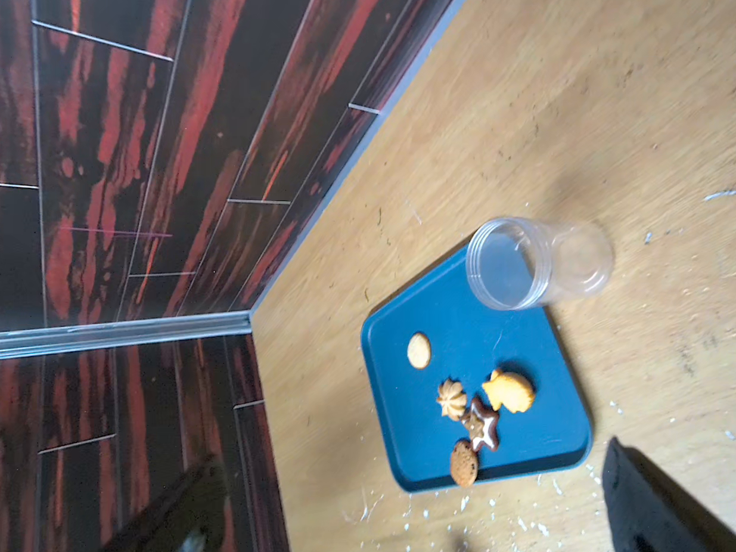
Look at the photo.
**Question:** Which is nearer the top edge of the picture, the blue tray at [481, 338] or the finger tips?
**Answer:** the blue tray at [481, 338]

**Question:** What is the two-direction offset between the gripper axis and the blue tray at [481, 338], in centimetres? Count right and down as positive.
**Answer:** (7.5, 19.6)

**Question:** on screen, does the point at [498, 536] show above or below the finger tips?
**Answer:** below

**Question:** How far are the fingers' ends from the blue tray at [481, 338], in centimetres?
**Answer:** 35.8

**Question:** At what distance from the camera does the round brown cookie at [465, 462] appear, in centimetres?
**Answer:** 43.9

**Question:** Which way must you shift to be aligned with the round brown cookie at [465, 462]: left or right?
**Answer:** right

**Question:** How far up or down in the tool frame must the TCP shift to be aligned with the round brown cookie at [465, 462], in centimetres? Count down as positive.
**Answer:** 30.8

